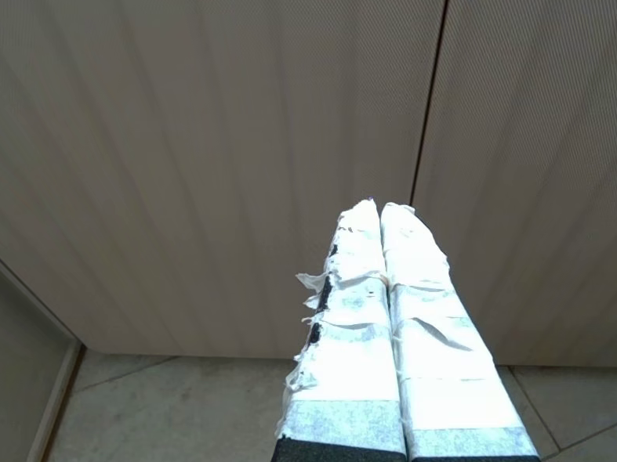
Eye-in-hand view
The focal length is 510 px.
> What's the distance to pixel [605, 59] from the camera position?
12.2 inches
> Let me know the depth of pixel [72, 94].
14.6 inches
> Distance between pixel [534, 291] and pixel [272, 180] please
12.8 inches
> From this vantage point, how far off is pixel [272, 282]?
22.2 inches
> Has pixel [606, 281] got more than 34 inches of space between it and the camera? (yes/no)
no
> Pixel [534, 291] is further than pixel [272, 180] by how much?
4.9 inches
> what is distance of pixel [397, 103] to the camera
13.9 inches
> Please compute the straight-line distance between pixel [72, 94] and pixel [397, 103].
9.0 inches
